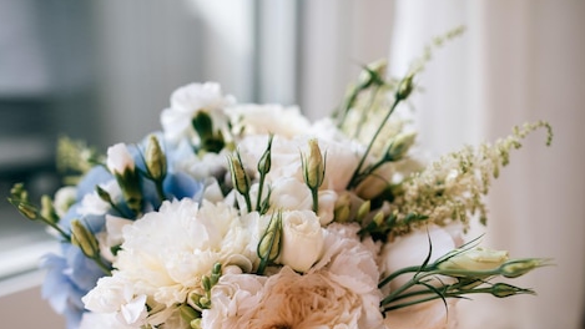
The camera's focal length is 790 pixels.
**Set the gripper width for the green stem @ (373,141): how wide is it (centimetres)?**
0.3

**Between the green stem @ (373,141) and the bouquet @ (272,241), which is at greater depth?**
green stem

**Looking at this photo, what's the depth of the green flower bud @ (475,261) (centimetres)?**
40.7

